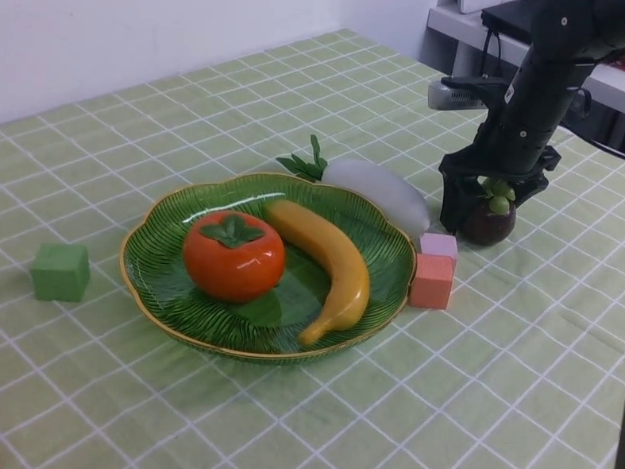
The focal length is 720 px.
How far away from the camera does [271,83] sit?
3.153ft

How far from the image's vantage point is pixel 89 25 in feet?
2.729

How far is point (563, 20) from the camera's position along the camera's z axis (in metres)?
0.539

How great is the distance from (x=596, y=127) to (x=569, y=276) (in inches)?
22.65

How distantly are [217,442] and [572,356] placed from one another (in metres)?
0.299

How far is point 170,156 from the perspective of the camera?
79.2cm

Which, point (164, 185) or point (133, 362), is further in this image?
point (164, 185)

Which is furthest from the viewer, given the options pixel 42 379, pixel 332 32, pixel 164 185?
pixel 332 32

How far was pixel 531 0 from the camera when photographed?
1.307 meters

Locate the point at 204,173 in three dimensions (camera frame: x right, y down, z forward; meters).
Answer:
(-0.112, -0.063, 0.771)

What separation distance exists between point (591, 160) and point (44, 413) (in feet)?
2.221

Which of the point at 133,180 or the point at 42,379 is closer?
the point at 42,379

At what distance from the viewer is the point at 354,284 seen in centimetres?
57.9

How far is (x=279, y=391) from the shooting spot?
1.765ft

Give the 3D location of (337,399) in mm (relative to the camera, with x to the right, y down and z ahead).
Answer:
(19, 123, 535)

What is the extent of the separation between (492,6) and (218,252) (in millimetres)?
863

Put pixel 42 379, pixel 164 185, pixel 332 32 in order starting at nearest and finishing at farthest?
pixel 42 379 → pixel 164 185 → pixel 332 32

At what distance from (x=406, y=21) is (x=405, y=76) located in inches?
9.78

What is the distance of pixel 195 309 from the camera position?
1.926 feet

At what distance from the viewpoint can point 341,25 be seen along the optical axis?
43.95 inches

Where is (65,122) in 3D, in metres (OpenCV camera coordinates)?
(-0.268, -0.123, 0.830)

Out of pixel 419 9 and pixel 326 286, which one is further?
pixel 419 9

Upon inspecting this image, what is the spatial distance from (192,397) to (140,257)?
0.137 m
